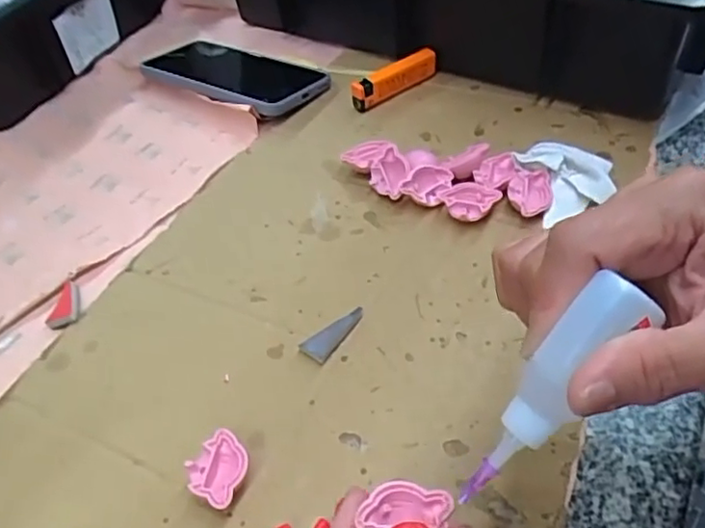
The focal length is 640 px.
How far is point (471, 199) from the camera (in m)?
0.40
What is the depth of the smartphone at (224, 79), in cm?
51.6
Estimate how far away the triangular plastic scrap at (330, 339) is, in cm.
35.4
